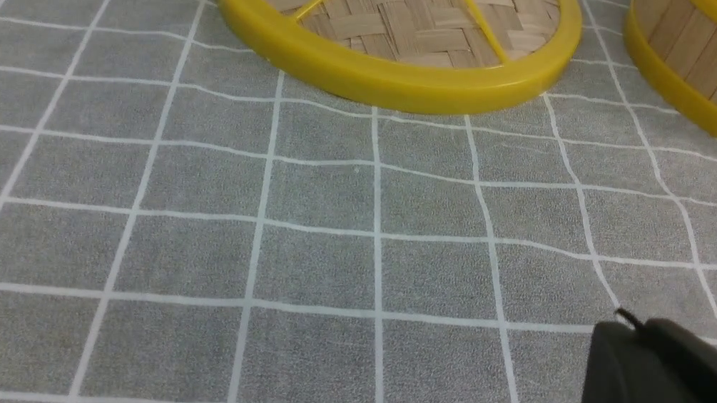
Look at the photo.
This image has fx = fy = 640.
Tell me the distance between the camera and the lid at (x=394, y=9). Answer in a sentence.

Looking through the camera, the lid at (x=394, y=9) is about 34.6 centimetres away.

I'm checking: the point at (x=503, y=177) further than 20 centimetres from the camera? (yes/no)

Yes.

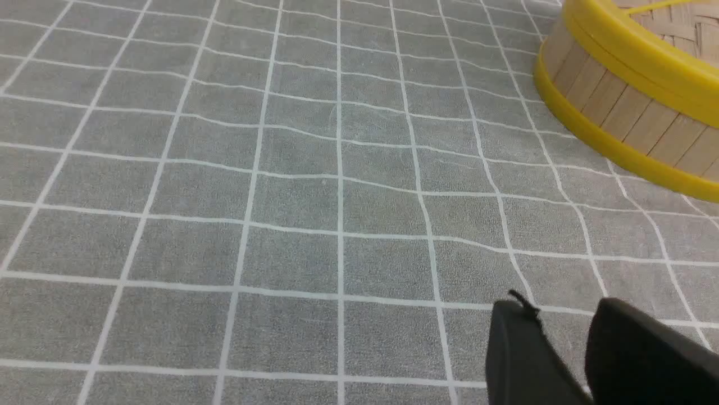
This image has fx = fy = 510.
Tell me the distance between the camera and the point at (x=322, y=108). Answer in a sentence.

Looking through the camera, the point at (x=322, y=108) is about 34.0 centimetres away.

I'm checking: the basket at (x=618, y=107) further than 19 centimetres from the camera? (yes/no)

Yes.

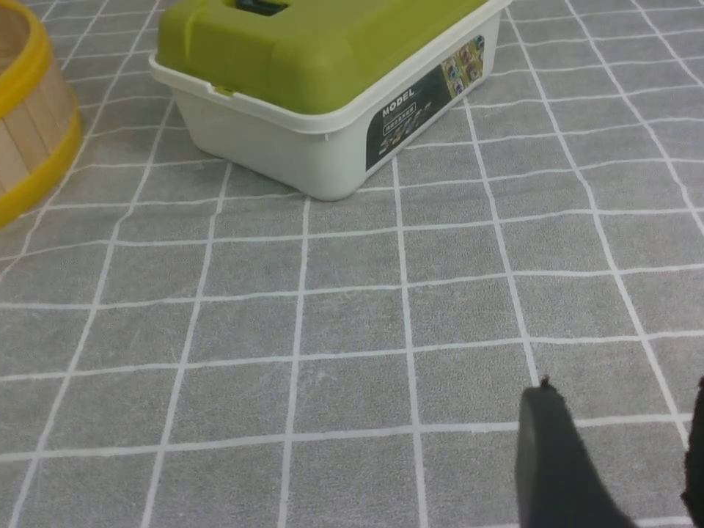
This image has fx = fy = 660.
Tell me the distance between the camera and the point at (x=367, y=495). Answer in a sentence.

Looking through the camera, the point at (x=367, y=495) is about 24.3 centimetres away.

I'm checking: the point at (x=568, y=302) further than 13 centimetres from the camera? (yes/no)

Yes.

